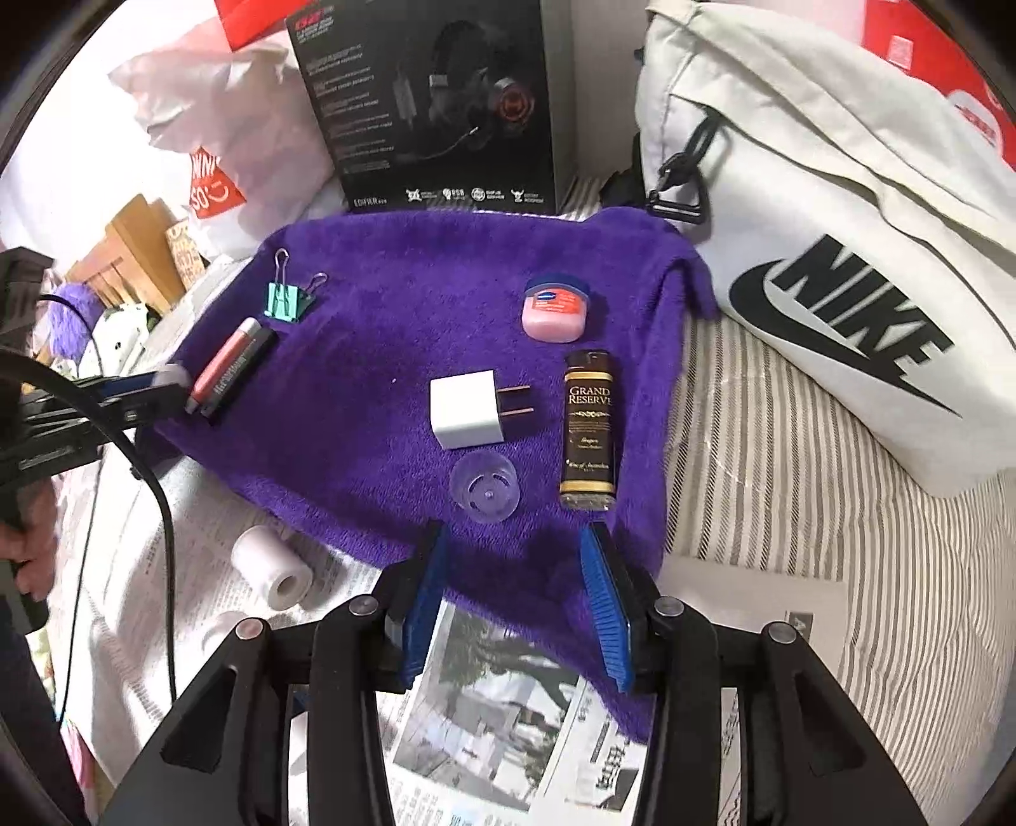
1. Pretend the robot grabs the purple towel @ (326, 440) and brings it to the small pink jar. Does the gripper carry it left or right in the frame?
Right
2. Is the small pink jar too wide for fingers limited to a 16 mm opening? Write 1 for yes and 0 for no.
1
3. In the picture, does the path from the black box @ (439, 101) to the small pink jar go down or up?
Down
